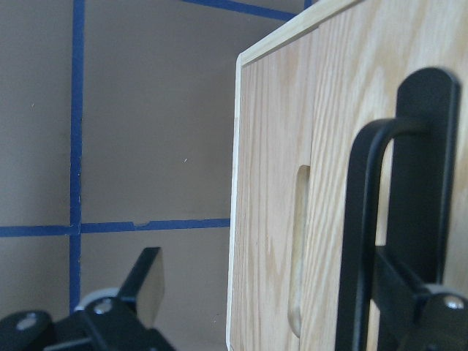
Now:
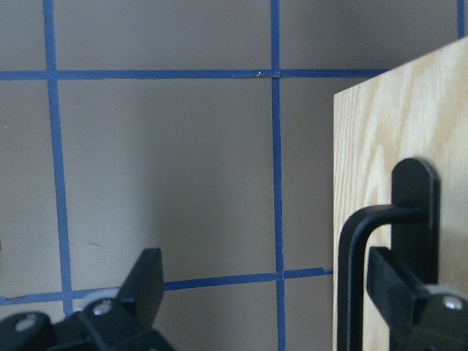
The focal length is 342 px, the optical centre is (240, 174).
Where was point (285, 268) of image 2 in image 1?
[82, 221]
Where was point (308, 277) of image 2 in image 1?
[112, 233]
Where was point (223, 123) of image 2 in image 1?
[1, 26]
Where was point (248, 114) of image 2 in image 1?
[39, 21]
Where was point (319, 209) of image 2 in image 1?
[131, 152]
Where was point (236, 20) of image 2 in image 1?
out of view
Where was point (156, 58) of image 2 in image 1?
out of view
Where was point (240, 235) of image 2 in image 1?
[21, 175]
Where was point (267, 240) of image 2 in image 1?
[59, 184]
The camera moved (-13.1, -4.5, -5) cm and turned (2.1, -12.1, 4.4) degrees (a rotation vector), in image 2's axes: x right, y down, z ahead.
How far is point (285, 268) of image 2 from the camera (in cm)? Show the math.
Match in image 1: (82, 221)
Lens distortion: small
Without the rotation = (82, 221) rotated by (-2.1, 12.1, -4.4) degrees = (166, 239)
Shift in x = 166 − 285 = -119 px
Pixels from centre = 166 − 240 = -74 px
Depth = (focal length × move right − pixels from centre × move ahead) ÷ shift = (342 × (-13.1) − (-74) × (-5)) ÷ (-119) = (-4480.2 − 370) ÷ (-119) = -4850.2 ÷ (-119) = 40.8 cm
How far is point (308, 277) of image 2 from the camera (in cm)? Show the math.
Match in image 1: (112, 233)
Lens distortion: small
Without the rotation = (112, 233) rotated by (-2.1, 12.1, -4.4) degrees = (194, 249)
Shift in x = 194 − 308 = -114 px
Pixels from centre = 194 − 240 = -46 px
Depth = (focal length × move right − pixels from centre × move ahead) ÷ shift = (342 × (-13.1) − (-46) × (-5)) ÷ (-114) = (-4480.2 − 230) ÷ (-114) = -4710.2 ÷ (-114) = 41.3 cm
